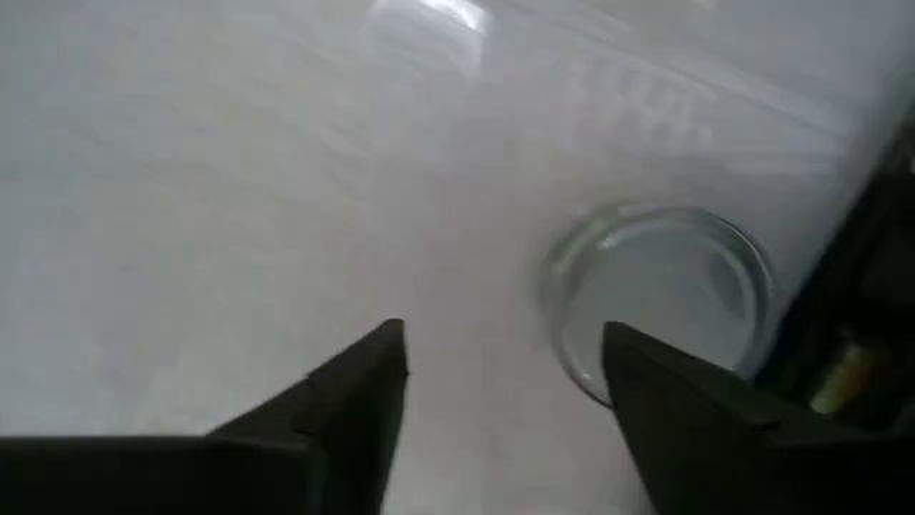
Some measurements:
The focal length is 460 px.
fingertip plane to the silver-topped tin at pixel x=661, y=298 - 9.6 cm
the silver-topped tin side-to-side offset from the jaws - Right 8.0 cm
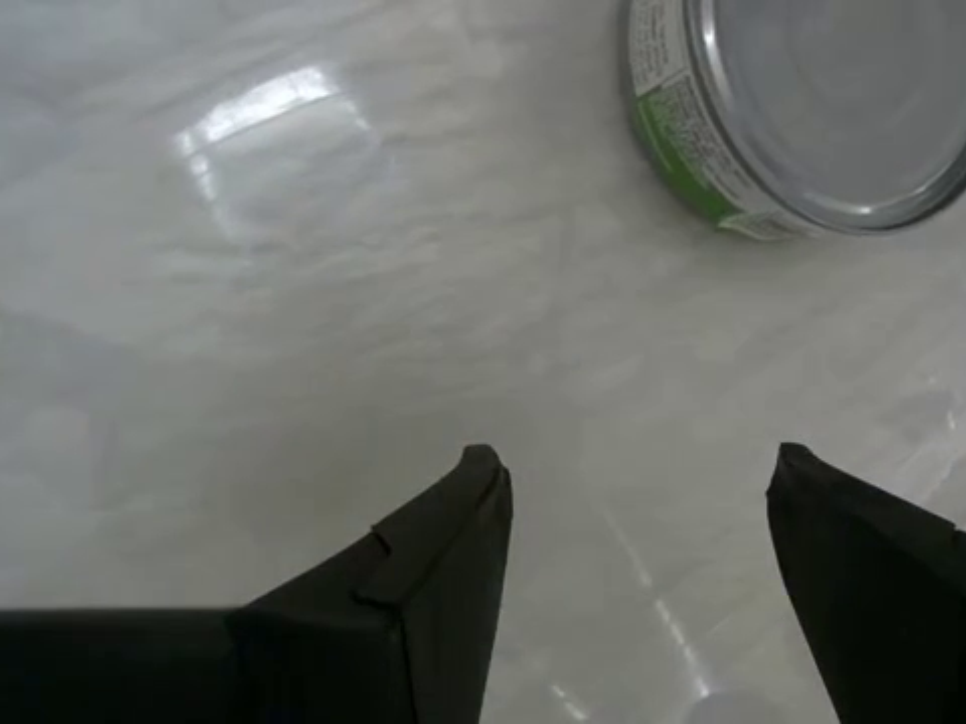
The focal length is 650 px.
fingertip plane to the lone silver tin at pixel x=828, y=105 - 5.1 cm
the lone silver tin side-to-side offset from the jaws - Right 4.3 cm
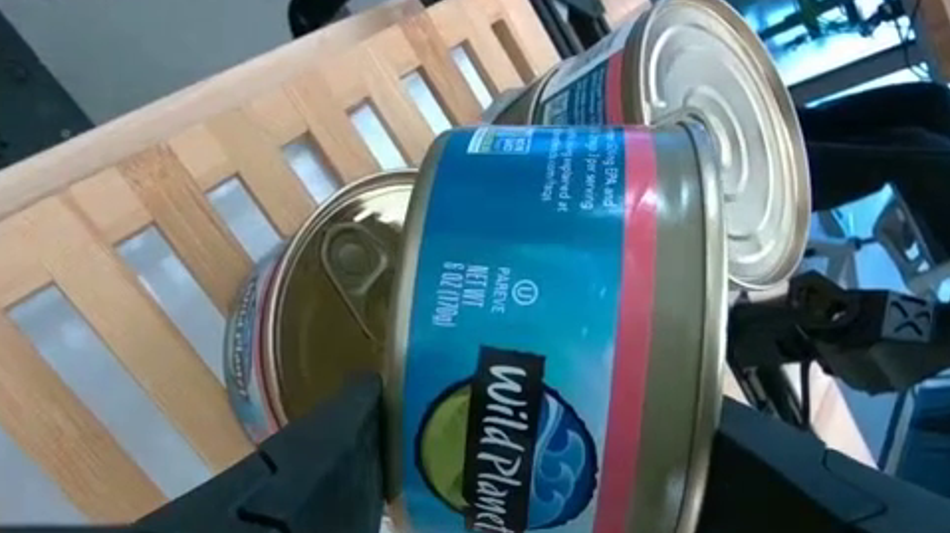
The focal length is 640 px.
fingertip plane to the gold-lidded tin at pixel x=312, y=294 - 3.2 cm
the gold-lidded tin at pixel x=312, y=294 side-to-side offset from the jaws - Left 4.1 cm
